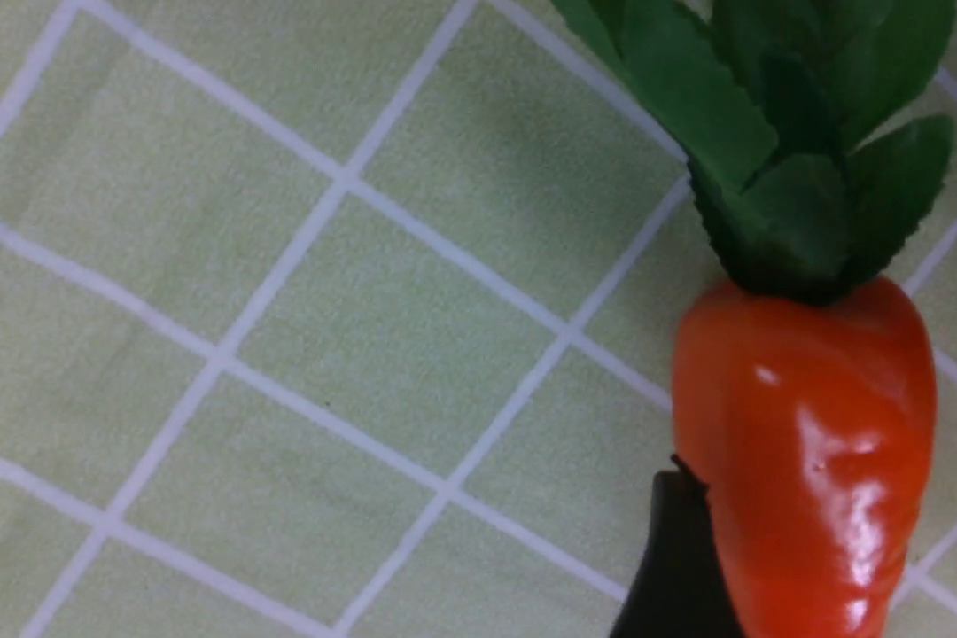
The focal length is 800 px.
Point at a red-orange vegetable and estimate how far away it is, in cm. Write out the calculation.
Position in the image: (802, 444)
Edges: (684, 462), (931, 455)
Size in the image = √((931 − 684)² + (462 − 455)²) = 247 px
True size ≈ 3.8 cm
Distance from the camera = focal length × true size / size in the image = 800 × 3.8 / 247 = 12.3 cm
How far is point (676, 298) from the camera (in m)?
0.149
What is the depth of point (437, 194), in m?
0.138
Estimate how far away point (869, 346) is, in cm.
11.6
